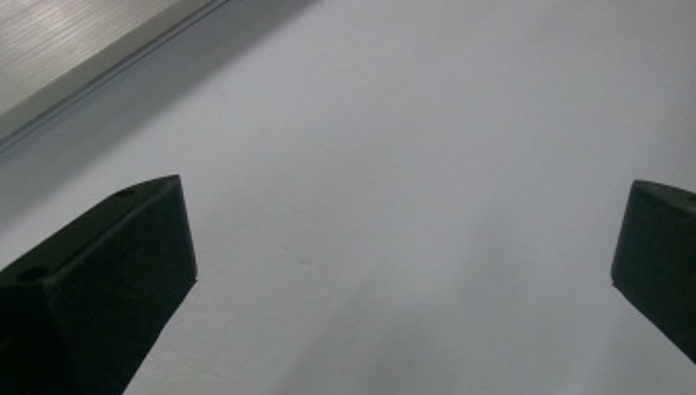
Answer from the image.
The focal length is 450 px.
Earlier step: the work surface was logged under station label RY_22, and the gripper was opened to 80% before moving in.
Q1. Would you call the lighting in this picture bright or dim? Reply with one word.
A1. Dim

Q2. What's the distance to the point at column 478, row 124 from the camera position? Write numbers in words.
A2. Eighteen centimetres.

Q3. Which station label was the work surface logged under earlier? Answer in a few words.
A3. Station label RY_22

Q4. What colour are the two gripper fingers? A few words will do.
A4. Very dark, nearly black

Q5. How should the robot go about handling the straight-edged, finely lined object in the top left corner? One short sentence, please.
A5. Move toward the upper left to see the whole object before trying to grip it by its edge.

